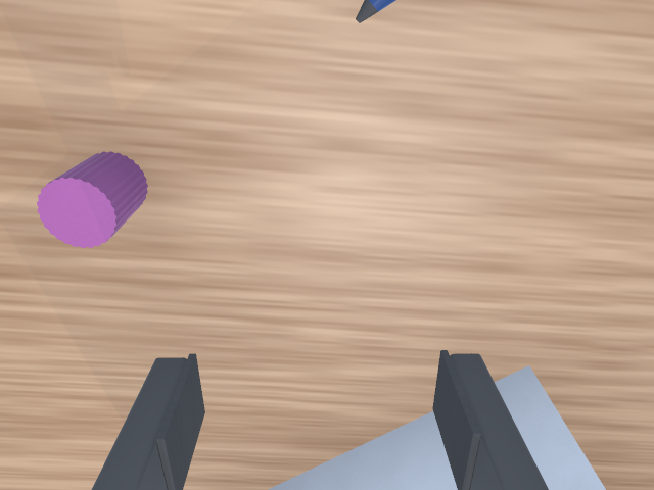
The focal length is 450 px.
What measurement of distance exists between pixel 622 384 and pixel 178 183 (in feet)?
0.533

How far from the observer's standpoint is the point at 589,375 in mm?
155

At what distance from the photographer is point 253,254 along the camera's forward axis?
0.429 feet

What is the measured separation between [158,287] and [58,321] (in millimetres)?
35

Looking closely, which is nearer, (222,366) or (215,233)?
(215,233)

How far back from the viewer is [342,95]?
0.364ft

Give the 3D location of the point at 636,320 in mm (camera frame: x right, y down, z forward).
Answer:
(100, 24, 145)

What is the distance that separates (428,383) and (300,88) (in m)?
0.106

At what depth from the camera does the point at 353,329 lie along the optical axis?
144mm

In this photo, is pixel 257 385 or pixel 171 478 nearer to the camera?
pixel 171 478

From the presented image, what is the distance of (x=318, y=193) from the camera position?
12.3cm

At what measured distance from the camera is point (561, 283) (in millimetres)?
138

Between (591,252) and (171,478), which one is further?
(591,252)

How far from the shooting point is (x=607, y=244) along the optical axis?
0.432ft

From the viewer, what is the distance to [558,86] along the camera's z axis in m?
0.111

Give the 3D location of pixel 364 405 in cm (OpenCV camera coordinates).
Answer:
(1.3, 5.7, 15.9)

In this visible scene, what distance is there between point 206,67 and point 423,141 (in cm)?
5.7
